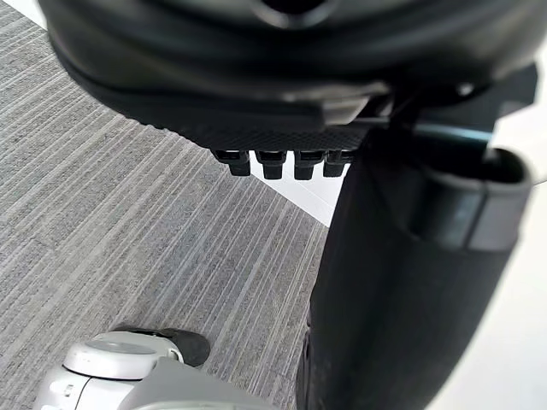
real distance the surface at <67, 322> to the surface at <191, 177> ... 15.6 inches
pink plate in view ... no
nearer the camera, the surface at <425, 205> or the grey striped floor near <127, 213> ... the surface at <425, 205>
